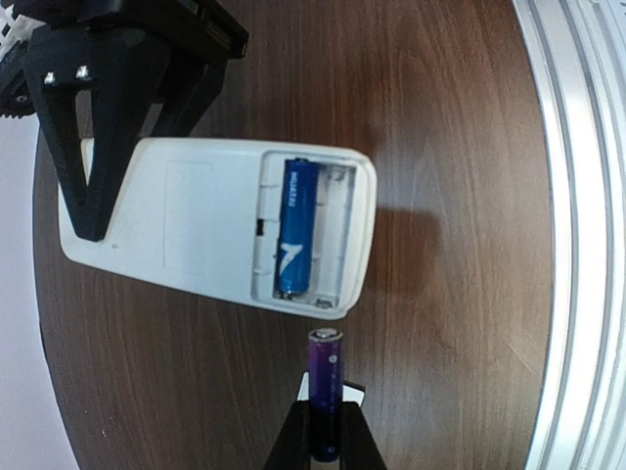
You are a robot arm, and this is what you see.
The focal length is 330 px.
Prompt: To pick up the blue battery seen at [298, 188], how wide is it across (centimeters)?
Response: 1.0 centimetres.

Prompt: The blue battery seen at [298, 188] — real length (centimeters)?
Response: 4.2 centimetres.

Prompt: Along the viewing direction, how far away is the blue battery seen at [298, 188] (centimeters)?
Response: 9.7 centimetres.

